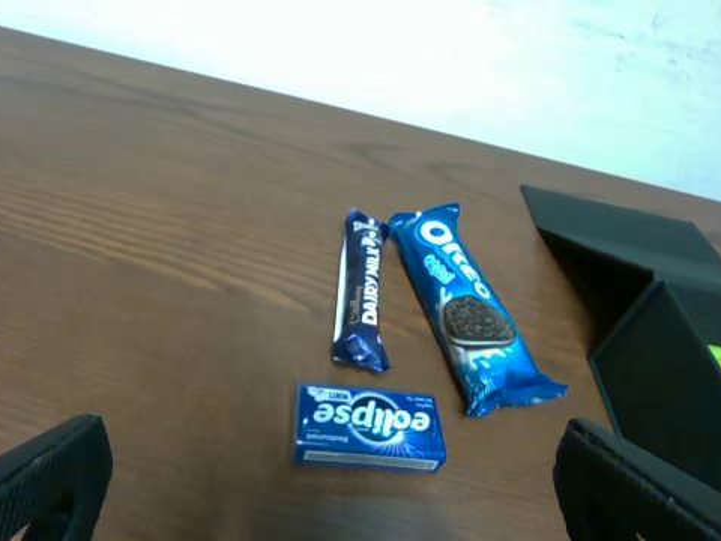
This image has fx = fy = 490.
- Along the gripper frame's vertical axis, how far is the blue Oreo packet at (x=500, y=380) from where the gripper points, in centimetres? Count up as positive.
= -10.1
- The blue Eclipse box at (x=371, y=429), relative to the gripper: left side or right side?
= right
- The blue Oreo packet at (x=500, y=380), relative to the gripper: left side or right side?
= right
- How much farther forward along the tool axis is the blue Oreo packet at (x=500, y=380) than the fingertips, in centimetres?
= 14.5
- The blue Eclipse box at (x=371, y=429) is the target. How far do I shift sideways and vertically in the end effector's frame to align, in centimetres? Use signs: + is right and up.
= (2.2, -10.8)
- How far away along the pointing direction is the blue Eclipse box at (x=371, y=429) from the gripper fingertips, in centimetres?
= 11.5
